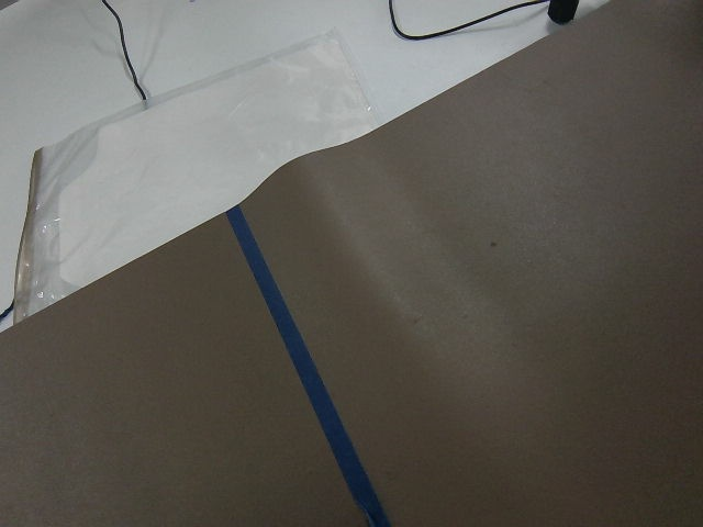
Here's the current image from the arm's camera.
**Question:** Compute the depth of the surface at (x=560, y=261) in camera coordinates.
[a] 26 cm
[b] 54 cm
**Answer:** a

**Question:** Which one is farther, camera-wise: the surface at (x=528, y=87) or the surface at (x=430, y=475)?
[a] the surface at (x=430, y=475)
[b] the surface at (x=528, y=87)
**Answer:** b

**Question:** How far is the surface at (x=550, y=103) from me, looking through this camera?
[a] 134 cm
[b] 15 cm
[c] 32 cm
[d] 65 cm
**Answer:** c

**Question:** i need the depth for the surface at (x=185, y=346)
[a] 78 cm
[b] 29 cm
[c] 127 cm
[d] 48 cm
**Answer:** b

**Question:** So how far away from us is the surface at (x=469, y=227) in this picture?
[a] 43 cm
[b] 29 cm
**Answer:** b

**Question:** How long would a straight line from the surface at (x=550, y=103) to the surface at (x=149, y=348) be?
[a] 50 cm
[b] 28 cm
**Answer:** b

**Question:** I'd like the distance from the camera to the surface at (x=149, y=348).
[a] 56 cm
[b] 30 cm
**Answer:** b

